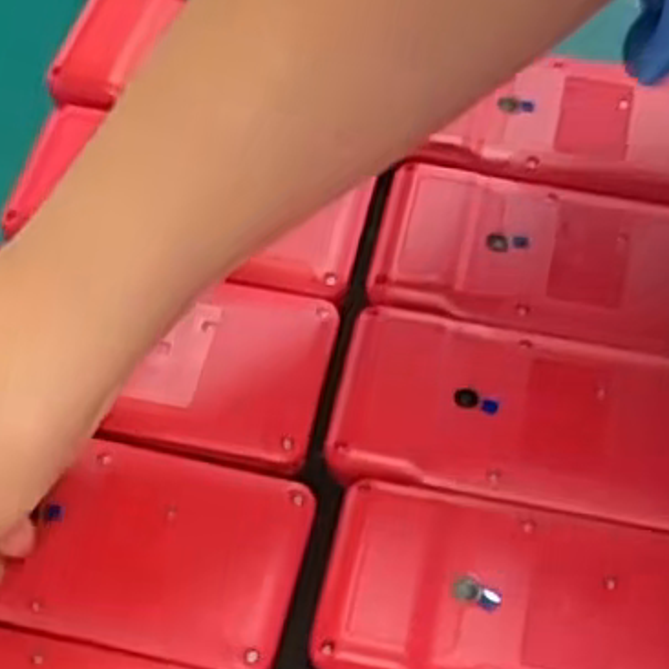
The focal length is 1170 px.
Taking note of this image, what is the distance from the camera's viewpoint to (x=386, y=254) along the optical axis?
0.388 m

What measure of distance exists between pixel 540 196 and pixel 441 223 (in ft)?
0.122

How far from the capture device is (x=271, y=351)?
15.03 inches

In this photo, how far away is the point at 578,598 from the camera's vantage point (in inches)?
12.87

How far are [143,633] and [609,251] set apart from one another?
0.199m

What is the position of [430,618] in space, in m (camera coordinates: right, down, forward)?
(0.027, 0.079, 0.322)

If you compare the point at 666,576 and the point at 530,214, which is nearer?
the point at 666,576

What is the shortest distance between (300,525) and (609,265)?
0.461ft

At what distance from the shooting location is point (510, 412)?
36.0cm

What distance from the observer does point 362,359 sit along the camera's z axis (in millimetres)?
372

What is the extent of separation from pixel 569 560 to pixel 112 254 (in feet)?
0.518

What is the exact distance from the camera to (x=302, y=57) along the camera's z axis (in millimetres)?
256

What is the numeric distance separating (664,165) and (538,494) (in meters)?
0.143

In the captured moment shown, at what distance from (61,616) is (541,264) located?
191 mm

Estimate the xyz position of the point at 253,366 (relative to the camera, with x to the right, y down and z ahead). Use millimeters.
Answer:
(-26, 11, 380)

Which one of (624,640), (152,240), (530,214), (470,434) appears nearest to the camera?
(152,240)

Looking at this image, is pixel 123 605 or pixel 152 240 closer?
pixel 152 240

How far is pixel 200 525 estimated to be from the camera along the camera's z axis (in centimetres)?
34.1

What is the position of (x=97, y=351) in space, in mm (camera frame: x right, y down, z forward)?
(-55, 4, 274)

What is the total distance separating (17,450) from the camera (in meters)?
0.276

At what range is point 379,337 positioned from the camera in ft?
1.233

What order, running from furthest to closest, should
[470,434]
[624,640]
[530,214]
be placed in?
[530,214], [470,434], [624,640]
